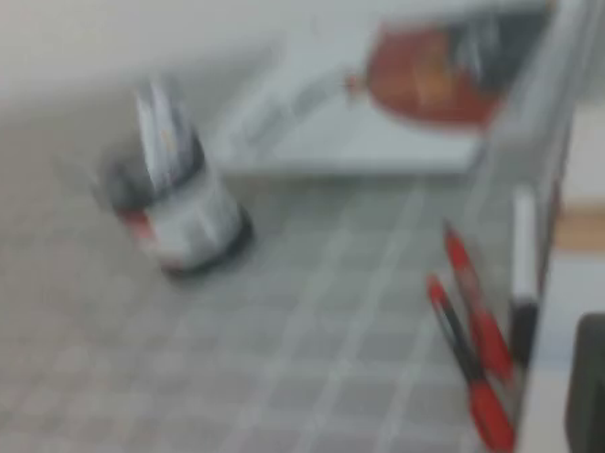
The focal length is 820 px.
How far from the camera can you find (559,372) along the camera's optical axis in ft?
1.27

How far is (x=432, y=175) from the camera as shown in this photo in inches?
23.41

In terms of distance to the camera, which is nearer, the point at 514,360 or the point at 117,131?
the point at 514,360

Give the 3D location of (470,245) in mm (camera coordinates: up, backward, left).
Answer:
(-12, -519, -107)

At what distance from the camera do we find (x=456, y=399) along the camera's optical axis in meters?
0.44

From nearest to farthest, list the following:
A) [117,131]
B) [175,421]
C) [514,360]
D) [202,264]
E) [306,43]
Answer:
[514,360] → [175,421] → [202,264] → [306,43] → [117,131]

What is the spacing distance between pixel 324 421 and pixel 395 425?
0.05 metres

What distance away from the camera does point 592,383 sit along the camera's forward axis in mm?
104

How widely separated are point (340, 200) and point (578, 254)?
227 mm

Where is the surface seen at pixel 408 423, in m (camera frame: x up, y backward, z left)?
(-0.107, -0.441, -0.057)

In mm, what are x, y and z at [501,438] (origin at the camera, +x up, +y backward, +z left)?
(-104, -398, -97)

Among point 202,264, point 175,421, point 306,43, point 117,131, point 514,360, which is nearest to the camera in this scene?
point 514,360

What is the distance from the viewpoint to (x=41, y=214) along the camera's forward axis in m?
0.87

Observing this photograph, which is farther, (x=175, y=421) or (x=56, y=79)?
(x=56, y=79)

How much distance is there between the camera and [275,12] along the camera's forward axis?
866 millimetres

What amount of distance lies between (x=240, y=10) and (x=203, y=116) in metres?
0.13

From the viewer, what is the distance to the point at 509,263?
49.1 cm

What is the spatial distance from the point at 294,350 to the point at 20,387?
0.814ft

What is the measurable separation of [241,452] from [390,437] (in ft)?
0.31

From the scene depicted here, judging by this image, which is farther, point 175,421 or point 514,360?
point 175,421

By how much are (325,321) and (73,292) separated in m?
0.28

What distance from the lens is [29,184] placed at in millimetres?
946

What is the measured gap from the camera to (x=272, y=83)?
2.479 feet
